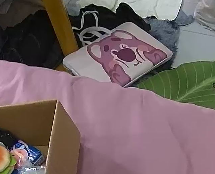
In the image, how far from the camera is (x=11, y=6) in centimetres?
137.8

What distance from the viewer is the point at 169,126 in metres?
0.331

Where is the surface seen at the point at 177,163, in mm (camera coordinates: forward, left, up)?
(297, -90, -93)

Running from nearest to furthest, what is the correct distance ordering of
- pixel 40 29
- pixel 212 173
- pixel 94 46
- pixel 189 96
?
pixel 212 173 < pixel 189 96 < pixel 94 46 < pixel 40 29

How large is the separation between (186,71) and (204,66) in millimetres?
91

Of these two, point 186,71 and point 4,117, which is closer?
point 4,117

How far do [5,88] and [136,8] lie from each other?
3.687ft

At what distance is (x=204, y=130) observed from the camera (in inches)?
12.63

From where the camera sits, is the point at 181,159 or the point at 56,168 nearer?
the point at 56,168

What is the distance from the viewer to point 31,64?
107.1cm

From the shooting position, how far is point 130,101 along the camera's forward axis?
0.373m

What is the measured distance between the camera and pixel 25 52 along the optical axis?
110.3cm

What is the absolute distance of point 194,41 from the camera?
1.149m

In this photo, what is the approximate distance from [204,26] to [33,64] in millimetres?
869

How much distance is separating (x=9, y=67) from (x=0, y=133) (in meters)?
0.203

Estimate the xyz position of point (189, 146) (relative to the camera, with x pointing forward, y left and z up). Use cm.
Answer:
(30.9, -11.0, -7.3)

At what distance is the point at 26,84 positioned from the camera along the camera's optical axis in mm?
433

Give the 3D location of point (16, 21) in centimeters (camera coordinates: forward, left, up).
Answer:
(134.9, 51.0, 39.4)

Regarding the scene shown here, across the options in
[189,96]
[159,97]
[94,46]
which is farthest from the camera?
[94,46]

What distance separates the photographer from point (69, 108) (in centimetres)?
38.2

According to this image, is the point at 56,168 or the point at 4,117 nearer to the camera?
the point at 56,168

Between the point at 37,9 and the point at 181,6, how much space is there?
825mm

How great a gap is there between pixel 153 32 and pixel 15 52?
66.9 cm
